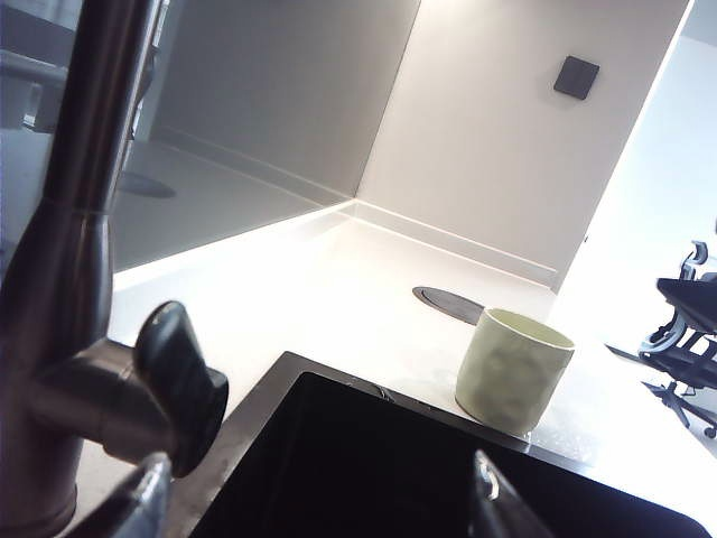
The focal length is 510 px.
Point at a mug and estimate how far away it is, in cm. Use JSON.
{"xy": [512, 368], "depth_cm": 45.6}
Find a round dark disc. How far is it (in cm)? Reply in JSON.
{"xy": [447, 304], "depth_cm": 83.5}
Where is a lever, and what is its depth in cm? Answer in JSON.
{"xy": [180, 387], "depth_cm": 15.6}
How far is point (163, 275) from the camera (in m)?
0.430
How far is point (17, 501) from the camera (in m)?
0.203
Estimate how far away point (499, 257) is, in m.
1.328
